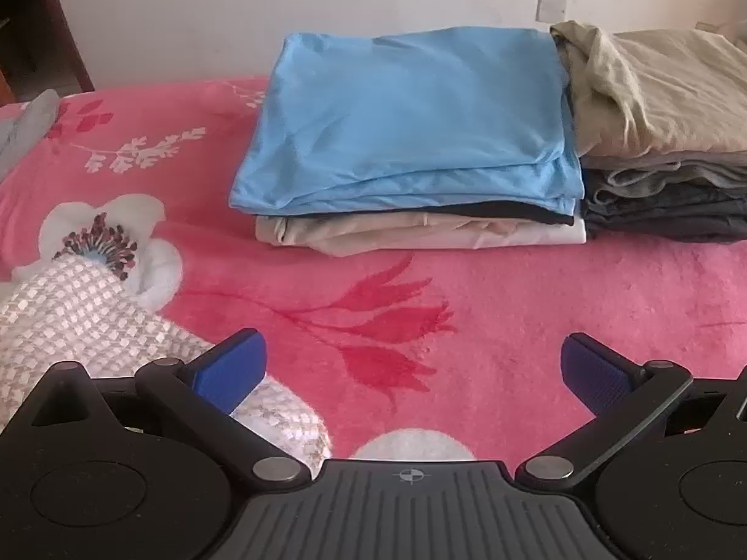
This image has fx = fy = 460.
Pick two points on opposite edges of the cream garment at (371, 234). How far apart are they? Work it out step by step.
Real size ~ 30.8 cm
Edge pixels: (257, 238), (584, 228)
Apparent size = sqrt((584 - 257)**2 + (238 - 228)**2) = 327 px
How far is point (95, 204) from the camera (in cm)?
46.4
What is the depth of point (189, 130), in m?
0.55
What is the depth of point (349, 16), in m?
1.27
